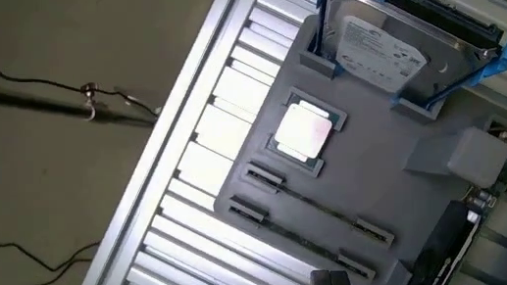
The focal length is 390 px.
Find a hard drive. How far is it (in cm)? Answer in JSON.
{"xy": [408, 43], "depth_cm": 23.2}
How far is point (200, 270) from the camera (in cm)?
37.7
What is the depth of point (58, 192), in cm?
126.1
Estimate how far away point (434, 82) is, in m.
0.274
